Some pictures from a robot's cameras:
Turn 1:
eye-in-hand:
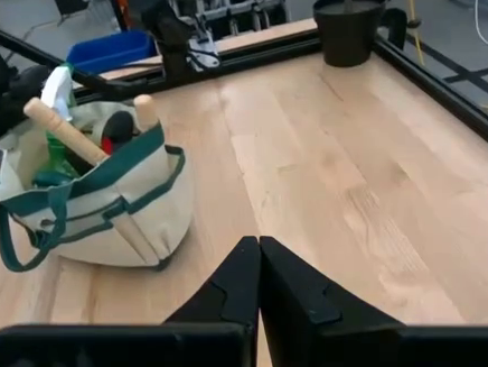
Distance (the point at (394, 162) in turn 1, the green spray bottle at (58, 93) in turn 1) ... 393mm
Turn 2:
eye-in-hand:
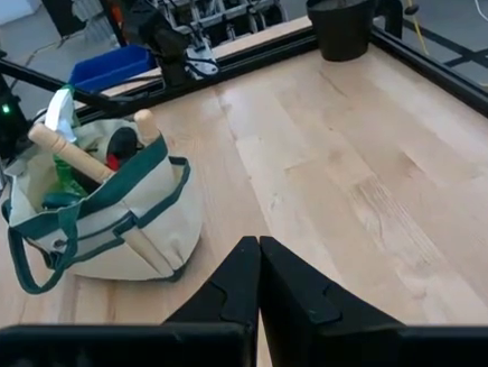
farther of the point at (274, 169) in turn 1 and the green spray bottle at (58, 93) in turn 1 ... the point at (274, 169) in turn 1
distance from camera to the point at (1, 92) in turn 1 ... 511mm
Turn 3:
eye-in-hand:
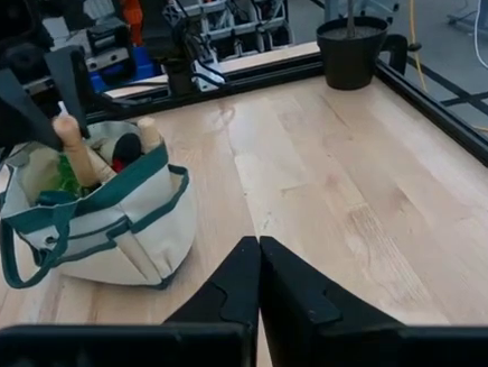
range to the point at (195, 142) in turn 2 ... 587mm
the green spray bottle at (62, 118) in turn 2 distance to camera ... 365mm
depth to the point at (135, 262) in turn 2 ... 339mm
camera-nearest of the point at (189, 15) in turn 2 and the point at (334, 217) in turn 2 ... the point at (334, 217) in turn 2
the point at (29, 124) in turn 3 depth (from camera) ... 262mm
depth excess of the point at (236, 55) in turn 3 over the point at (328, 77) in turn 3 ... 1682mm
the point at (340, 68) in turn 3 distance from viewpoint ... 651mm
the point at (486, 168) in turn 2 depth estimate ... 406mm
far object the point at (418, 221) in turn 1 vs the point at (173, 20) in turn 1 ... the point at (173, 20) in turn 1
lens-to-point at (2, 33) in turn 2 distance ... 4861mm
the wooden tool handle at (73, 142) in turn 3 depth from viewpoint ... 257mm
